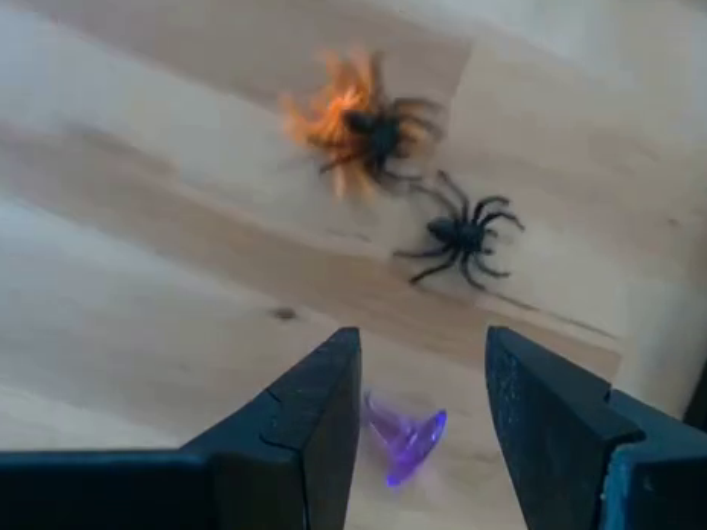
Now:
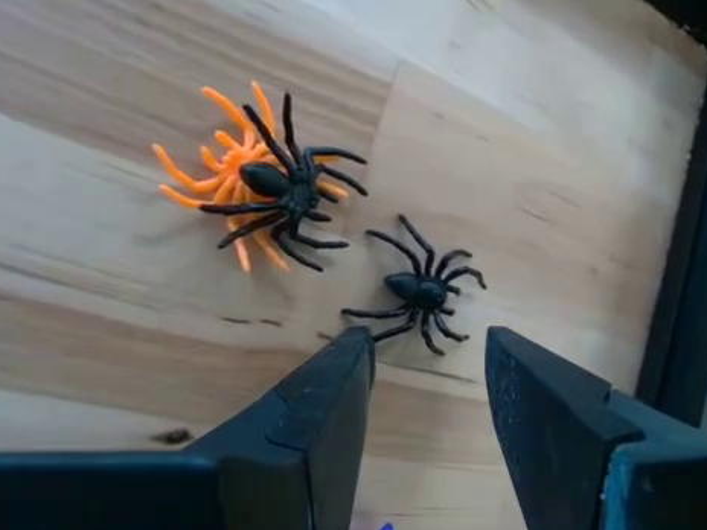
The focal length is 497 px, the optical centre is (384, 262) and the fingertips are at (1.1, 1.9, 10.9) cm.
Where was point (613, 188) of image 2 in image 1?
[706, 142]
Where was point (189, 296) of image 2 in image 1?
[300, 209]
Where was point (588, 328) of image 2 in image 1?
[662, 279]
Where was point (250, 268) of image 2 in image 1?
[344, 192]
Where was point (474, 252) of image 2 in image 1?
[515, 197]
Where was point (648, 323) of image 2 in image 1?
out of view
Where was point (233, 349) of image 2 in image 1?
[331, 255]
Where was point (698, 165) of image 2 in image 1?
out of view
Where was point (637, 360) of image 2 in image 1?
out of view
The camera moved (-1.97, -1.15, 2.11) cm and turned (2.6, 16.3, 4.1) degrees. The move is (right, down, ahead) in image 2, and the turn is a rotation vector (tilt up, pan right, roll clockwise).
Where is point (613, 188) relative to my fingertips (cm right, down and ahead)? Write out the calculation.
Same point in image 1: (706, 142)
Lens distortion: small
With the camera's turn undone = (706, 142) rotated by (-2.6, -16.3, -4.1) degrees = (524, 164)
Shift in x = 524 - 613 = -89 px
Pixels from centre = 524 - 384 = 140 px
Depth = (focal length · move right - pixels from centre · move ahead) / shift = (497 · (-1.97) - 140 · 2.11) / (-89) = (-979.09 - 295.4) / (-89) = -1274.49 / (-89) = 14.3 cm
Right of the camera = (x - centre x) · depth / focal length = (613 - 384) · 14.3 / 497 = 6.6 cm
Down from the camera = (y - centre y) · depth / focal length = (188 - 262) · 14.3 / 497 = -2.1 cm
From the fingertips = (right, down, depth) - fingertips = (6.6, -2.1, 14.3) - (1.1, 1.9, 10.9) = (5.5, -4.0, 3.4) cm
If I closed now, would that point be between the fingertips? no
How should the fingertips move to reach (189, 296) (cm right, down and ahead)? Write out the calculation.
Same point in image 1: (300, 209)
Lens distortion: small
With the camera's turn undone = (300, 209) rotated by (-2.6, -16.3, -4.1) degrees = (140, 240)
Shift in y = 240 - 296 = -56 px
Pixels from centre = 240 - 262 = -22 px
Depth = (focal length · move down - pixels from centre · move ahead) / shift = (497 · (-1.15) - (-22) · 2.11) / (-56) = (-571.55 - (-46.42)) / (-56) = -525.13 / (-56) = 9.4 cm
Right of the camera = (x - centre x) · depth / focal length = (189 - 384) · 9.4 / 497 = -3.7 cm
Down from the camera = (y - centre y) · depth / focal length = (296 - 262) · 9.4 / 497 = 0.6 cm
From the fingertips = (right, down, depth) - fingertips = (-3.7, 0.6, 9.4) - (1.1, 1.9, 10.9) = (-4.8, -1.3, -1.5) cm
If I closed now, would that point be between the fingertips? maybe
